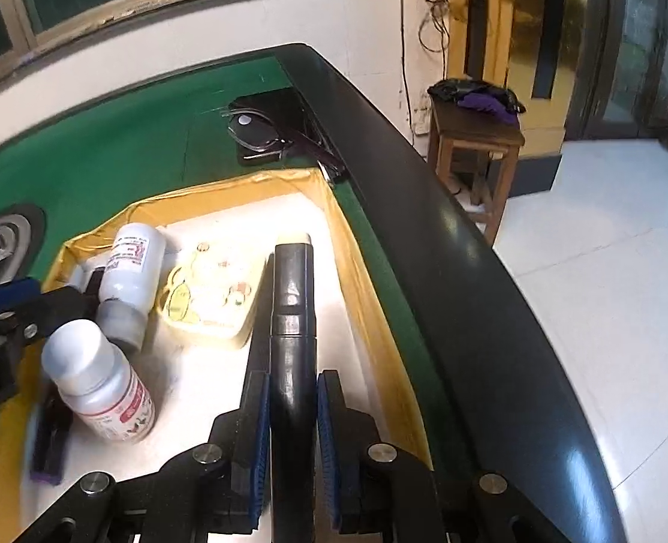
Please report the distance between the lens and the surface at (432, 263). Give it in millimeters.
231 millimeters.
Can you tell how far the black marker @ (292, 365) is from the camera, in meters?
0.112 meters.
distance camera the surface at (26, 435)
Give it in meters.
0.129 meters.
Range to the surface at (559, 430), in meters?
0.155 meters.
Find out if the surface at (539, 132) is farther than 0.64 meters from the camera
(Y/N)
Y.
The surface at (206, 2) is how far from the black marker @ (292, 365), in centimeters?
128.1 centimeters.
